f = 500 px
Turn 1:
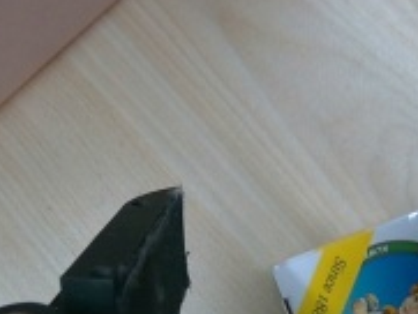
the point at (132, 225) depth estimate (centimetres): 8.7
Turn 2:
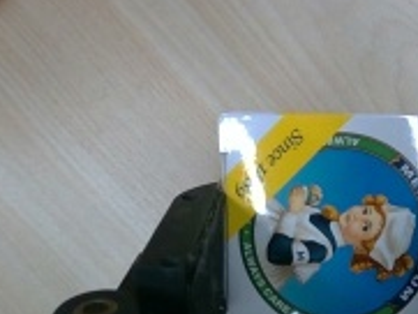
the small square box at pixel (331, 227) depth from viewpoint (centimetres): 9.4
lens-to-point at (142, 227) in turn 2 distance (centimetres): 19.5
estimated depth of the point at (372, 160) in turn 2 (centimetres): 9.4
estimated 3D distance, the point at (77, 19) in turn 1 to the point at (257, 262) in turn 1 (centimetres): 10.6
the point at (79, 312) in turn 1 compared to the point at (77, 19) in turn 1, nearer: point at (79, 312) in turn 1
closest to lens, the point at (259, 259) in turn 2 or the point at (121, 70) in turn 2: point at (259, 259) in turn 2
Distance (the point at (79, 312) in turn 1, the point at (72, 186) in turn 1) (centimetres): 12.1
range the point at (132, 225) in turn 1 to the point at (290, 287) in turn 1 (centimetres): 7.8
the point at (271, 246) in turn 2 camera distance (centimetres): 9.6
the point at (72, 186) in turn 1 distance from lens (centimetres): 18.8
